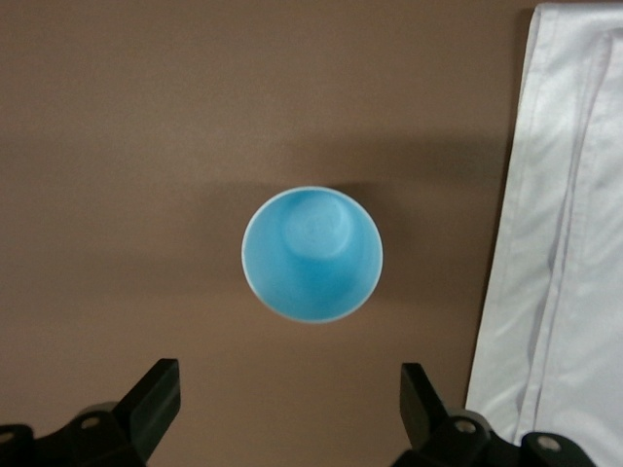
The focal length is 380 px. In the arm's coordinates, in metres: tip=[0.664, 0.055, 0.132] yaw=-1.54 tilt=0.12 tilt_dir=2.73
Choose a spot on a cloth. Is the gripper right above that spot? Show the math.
Cloth: pixel (548, 367)
Spot straight below the gripper: (310, 283)
Error right in the picture ≈ 0.191 m
Error up in the picture ≈ -0.071 m
Picture right, in the arm's axes = (cos(yaw), sin(yaw)) = (cos(-1.54), sin(-1.54)) = (0.031, -1.000)
Picture up, in the arm's axes = (-sin(yaw), cos(yaw)) = (1.000, 0.031)
Move = error right × picture right + error up × picture up = 0.191 × (0.031, -1.000) + (-0.071) × (1.000, 0.031) = (-0.065, -0.193) m
Target = tip + move = (0.664, 0.055) + (-0.065, -0.193) = (0.599, -0.138) m
Distance to move = √((-0.065)² + (-0.193)²) = 0.204 m
Lined up (within 0.02 m)? 0.204 ≥ 0.02, so no
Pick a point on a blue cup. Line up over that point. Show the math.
Blue cup: pixel (312, 248)
Spot straight below the gripper: (310, 283)
Error right in the picture ≈ 0.003 m
Error up in the picture ≈ 0.028 m
Picture right, in the arm's axes = (cos(yaw), sin(yaw)) = (cos(-1.54), sin(-1.54)) = (0.031, -1.000)
Picture up, in the arm's axes = (-sin(yaw), cos(yaw)) = (1.000, 0.031)
Move = error right × picture right + error up × picture up = 0.003 × (0.031, -1.000) + 0.028 × (1.000, 0.031) = (0.028, -0.002) m
Target = tip + move = (0.664, 0.055) + (0.028, -0.002) = (0.692, 0.053) m
Distance to move = √(0.028² + (-0.002)²) = 0.028 m
Lined up to begin with (within 0.02 m)? 0.028 ≥ 0.02, so no
